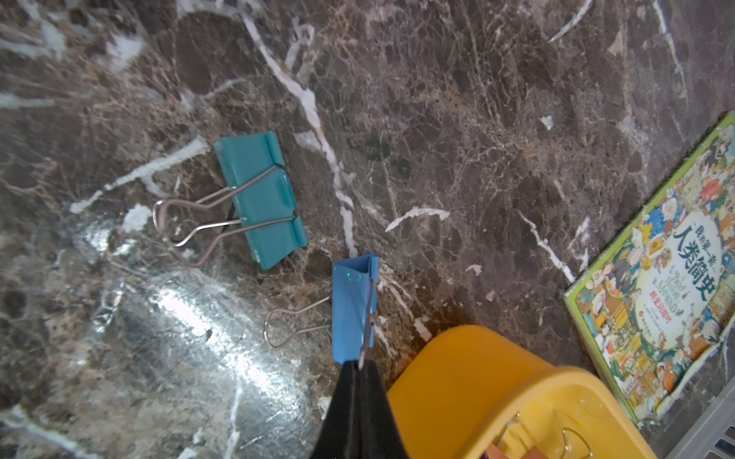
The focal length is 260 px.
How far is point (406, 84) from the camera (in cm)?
13.4
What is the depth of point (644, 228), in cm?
21.3
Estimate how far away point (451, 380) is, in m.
0.128
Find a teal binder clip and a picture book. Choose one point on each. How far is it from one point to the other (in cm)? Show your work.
Teal binder clip: pixel (258, 190), depth ~ 10.8 cm
Picture book: pixel (652, 300), depth ~ 23.1 cm
Gap across the image ~ 31.5 cm
Depth gap = 23.1 - 10.8 = 12.3 cm
Total distance = sqrt(gap across the image**2 + depth gap**2) = sqrt(31.5**2 + 12.3**2) = 33.8 cm
